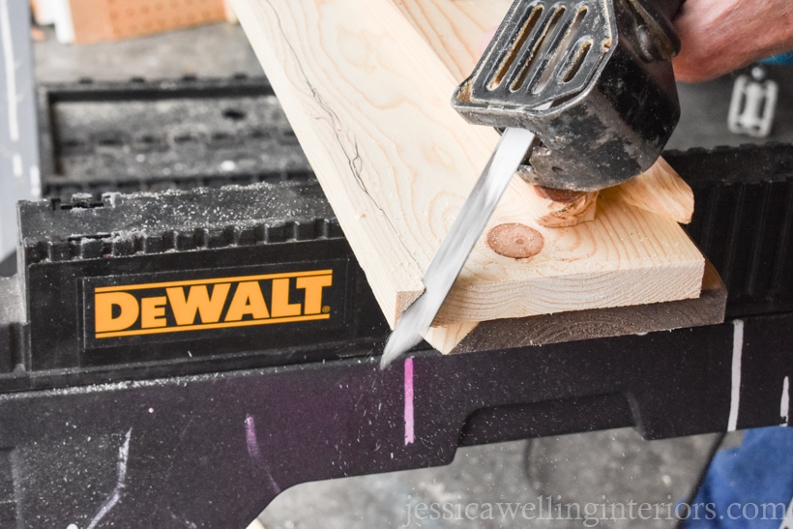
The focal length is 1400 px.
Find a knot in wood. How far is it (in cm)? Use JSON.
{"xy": [515, 241], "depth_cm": 65.3}
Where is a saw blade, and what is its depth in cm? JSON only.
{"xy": [459, 242], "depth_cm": 61.9}
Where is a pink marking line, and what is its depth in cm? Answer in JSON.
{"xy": [409, 401], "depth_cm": 78.6}
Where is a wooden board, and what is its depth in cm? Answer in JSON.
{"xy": [585, 324], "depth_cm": 66.5}
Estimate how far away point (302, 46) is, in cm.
78.5
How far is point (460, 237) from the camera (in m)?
0.621
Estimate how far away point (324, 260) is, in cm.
73.8
